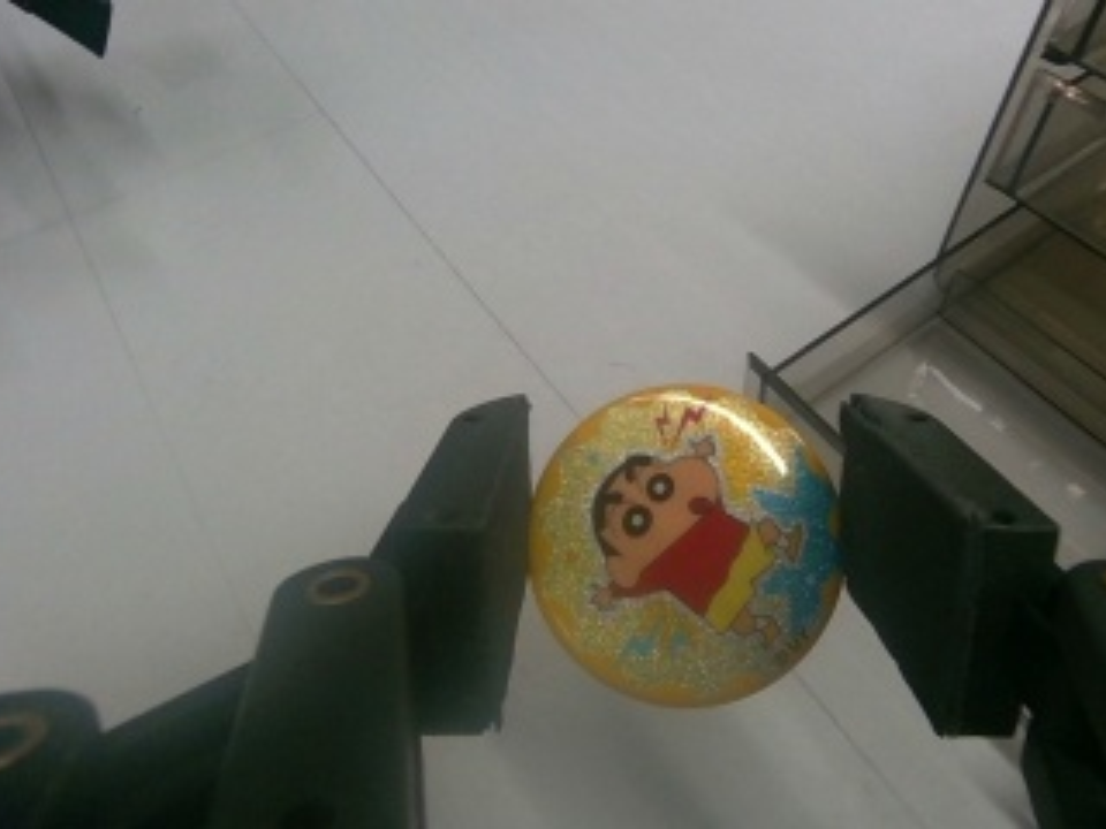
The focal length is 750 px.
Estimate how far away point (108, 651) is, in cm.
17.0
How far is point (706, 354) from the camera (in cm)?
20.8
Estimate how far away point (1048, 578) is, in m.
0.068
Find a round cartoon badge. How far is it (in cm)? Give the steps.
Position in the image: (686, 561)
Opposite edges: (686, 388), (686, 702)
Span in the image = 702 − 388 = 314 px
Real span ≈ 3.6 cm
Depth = focal length × real span ÷ span in the image = 750 × 3.6 ÷ 314 = 8.6 cm
